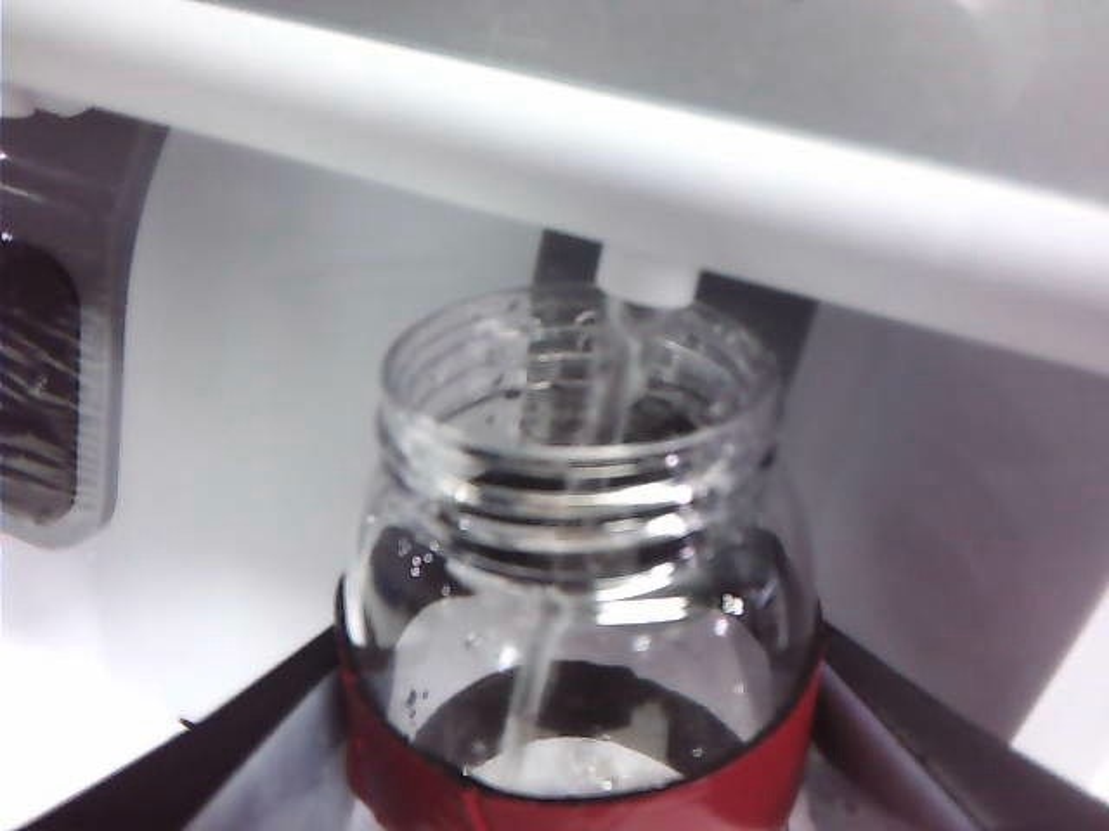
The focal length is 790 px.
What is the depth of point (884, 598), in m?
0.115
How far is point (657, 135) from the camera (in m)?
0.078
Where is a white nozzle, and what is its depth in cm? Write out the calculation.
Position in the image: (647, 276)
Endpoints: (598, 265), (694, 294)
Apparent size = √((694 - 598)² + (294 - 265)²) = 100 px
True size ≈ 1.1 cm
Distance = focal length · true size / apparent size = 790 · 1.1 / 100 = 8.7 cm
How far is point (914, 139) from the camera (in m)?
0.075
